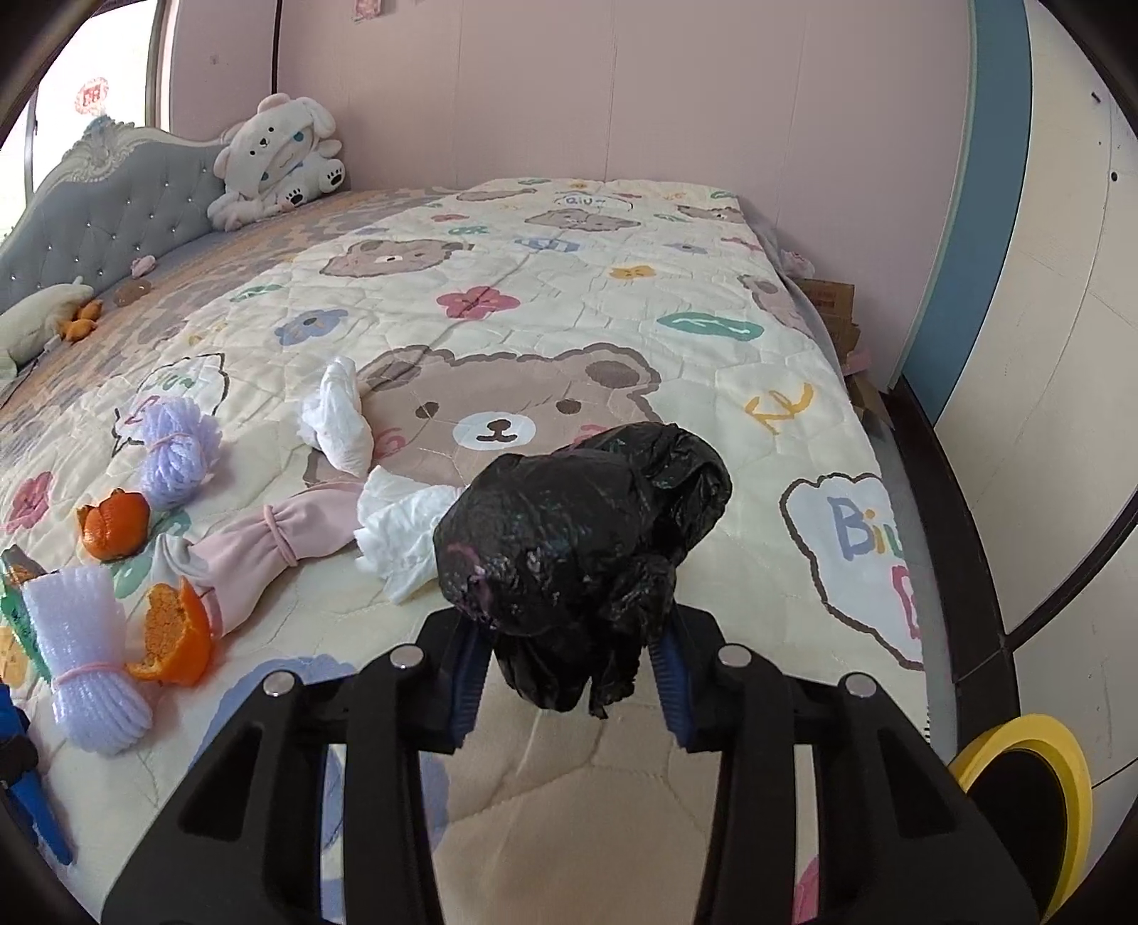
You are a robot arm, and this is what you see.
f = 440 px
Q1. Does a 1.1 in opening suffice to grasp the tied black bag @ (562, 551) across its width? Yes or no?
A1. no

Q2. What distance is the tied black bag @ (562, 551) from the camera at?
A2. It's roughly 3.1 in from the lens.

